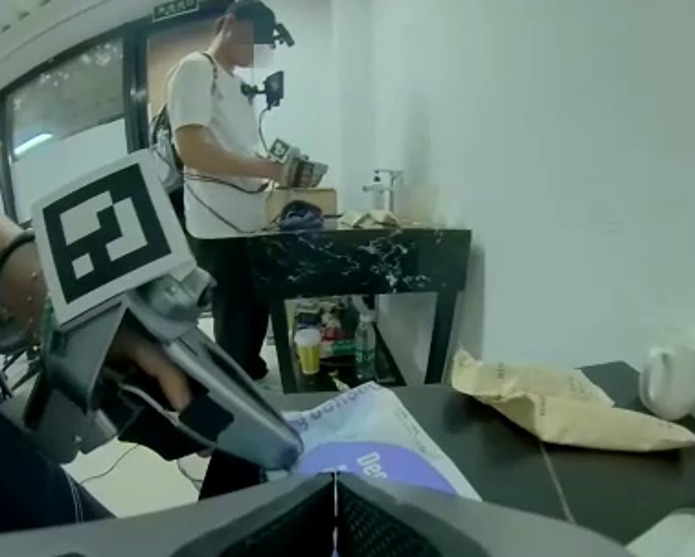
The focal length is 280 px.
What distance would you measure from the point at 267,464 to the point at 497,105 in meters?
0.70

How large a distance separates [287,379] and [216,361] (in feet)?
1.90

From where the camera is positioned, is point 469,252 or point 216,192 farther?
point 216,192

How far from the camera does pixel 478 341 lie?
63.0 centimetres

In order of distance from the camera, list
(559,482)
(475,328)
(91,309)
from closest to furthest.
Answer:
(91,309) → (559,482) → (475,328)

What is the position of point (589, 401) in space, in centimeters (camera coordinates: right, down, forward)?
(21.0, 9.3, 18.0)

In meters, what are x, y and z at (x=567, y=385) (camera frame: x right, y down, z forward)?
(0.194, 0.083, 0.195)

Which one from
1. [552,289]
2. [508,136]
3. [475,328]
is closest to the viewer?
[552,289]

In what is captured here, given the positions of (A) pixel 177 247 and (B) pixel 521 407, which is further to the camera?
(B) pixel 521 407

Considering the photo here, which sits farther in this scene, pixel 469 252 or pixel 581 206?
pixel 469 252

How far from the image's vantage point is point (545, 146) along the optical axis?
16.28 inches

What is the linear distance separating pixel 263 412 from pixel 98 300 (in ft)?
0.33

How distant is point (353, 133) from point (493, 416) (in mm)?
1561

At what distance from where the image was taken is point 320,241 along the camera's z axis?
0.60 meters

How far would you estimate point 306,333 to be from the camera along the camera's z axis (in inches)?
34.64

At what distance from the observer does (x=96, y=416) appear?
0.332 ft

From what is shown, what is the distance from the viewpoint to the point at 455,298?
69.7 cm

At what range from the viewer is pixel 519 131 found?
467 mm

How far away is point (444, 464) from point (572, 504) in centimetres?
9.9

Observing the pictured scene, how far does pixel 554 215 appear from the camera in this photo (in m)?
0.41

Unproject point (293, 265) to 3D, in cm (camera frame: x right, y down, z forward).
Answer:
(-11.7, -3.0, 60.5)

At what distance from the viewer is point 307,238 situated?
0.59 m

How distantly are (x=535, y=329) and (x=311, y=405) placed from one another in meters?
0.44
